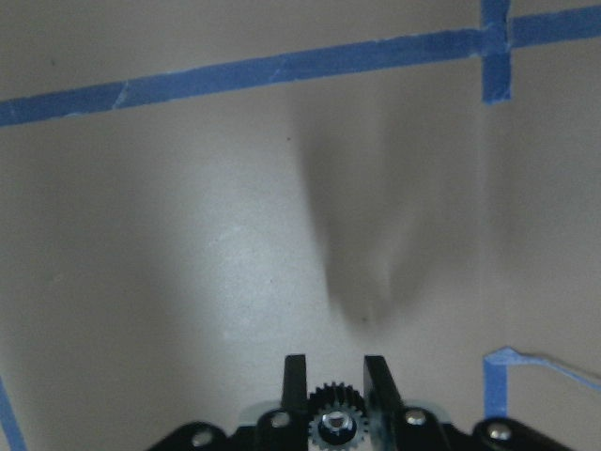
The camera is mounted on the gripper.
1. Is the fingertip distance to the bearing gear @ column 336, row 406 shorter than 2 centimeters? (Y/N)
Y
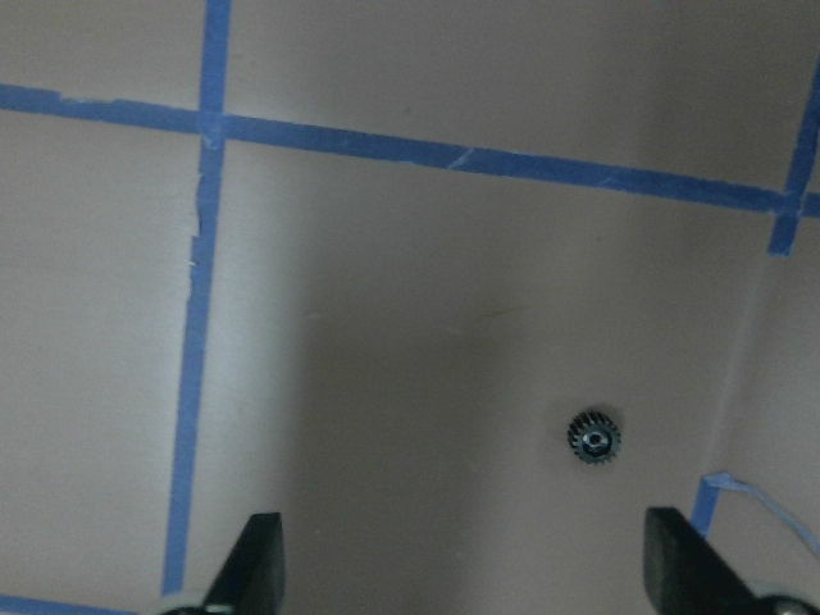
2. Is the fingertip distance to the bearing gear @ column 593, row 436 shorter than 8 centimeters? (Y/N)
N
